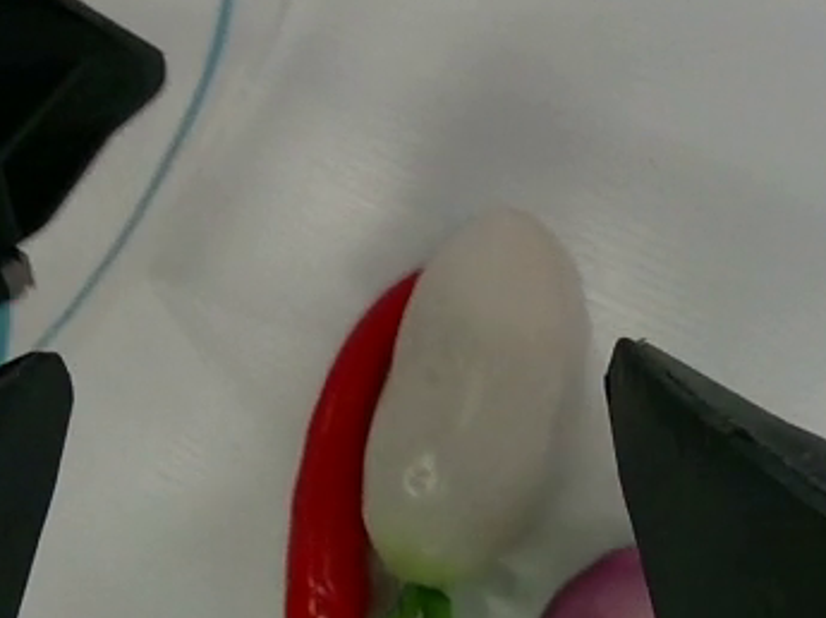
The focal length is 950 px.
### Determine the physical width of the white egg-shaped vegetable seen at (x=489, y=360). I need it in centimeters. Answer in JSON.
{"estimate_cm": 5.8}

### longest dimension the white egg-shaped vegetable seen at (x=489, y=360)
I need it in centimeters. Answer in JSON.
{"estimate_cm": 13.2}

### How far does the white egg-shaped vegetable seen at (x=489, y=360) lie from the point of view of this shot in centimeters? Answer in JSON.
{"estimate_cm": 30.2}

